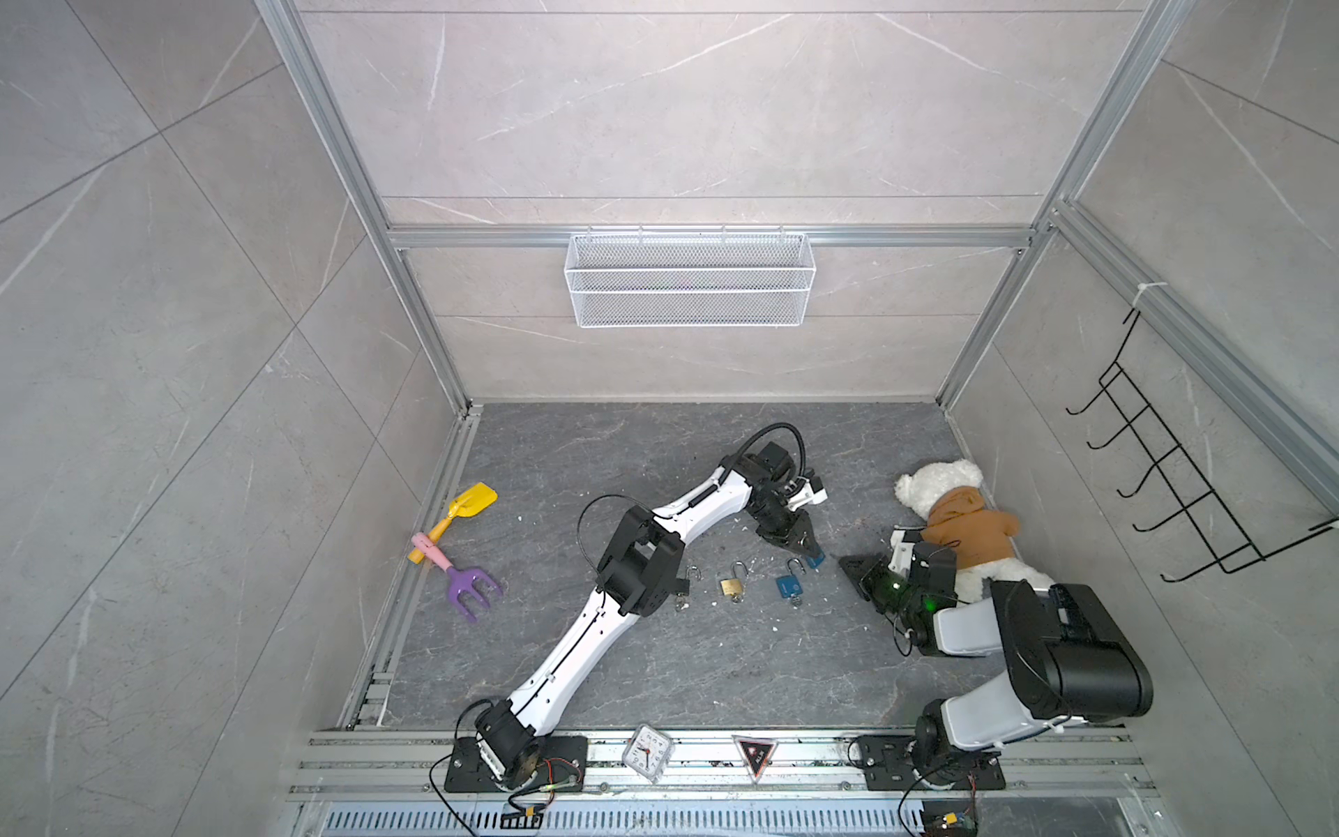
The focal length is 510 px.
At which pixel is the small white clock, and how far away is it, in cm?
(646, 752), 74.5 cm
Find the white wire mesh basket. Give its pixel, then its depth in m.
(604, 288), 0.955 m
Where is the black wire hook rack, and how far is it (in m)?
(1233, 549), 0.592 m
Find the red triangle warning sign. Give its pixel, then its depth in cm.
(757, 754), 75.3 cm
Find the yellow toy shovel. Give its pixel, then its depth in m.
(481, 497), 1.060 m
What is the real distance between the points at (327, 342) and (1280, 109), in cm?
126.8
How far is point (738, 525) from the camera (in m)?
1.017
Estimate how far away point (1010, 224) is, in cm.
93.8
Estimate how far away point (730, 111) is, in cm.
79.1
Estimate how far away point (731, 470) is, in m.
0.802
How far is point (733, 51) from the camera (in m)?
0.731
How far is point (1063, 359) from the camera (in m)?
0.911
